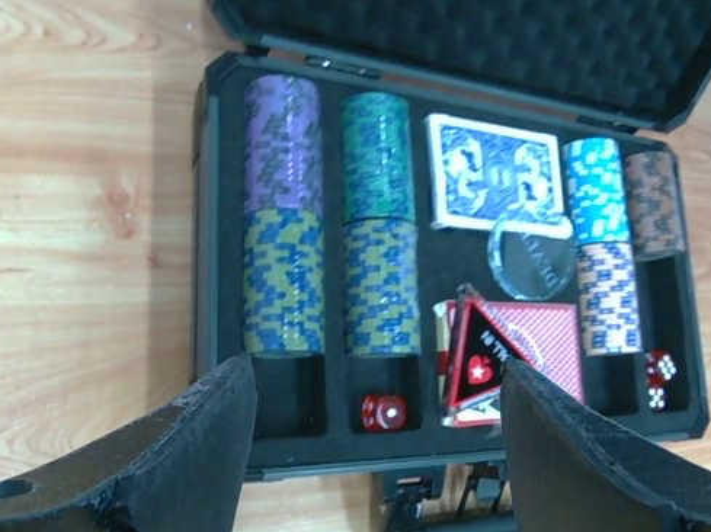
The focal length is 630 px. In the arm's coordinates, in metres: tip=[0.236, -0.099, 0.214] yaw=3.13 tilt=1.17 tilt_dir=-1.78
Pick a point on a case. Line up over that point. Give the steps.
Case: at (563, 38)
Spot straight below the gripper: (211, 409)
Offset right in the picture ~ 0.184 m
Offset up in the picture ~ 0.232 m
Picture right, in the arm's axes = (cos(yaw), sin(yaw)) = (cos(3.13), sin(3.13)) = (-1.000, 0.012)
Picture up, in the arm's axes = (-sin(yaw), cos(yaw)) = (-0.012, -1.000)
Move = offset right * picture right + offset up * picture up = 0.184 * (-1.000, 0.012) + 0.232 * (-0.012, -1.000) = (-0.187, -0.230) m
Goal = tip + move = (0.236, -0.099) + (-0.187, -0.230) = (0.049, -0.329) m
Distance to move = sqrt((-0.187)**2 + (-0.230)**2) = 0.296 m
Already lined up (within 0.02 m)? 0.296 >= 0.02, so no
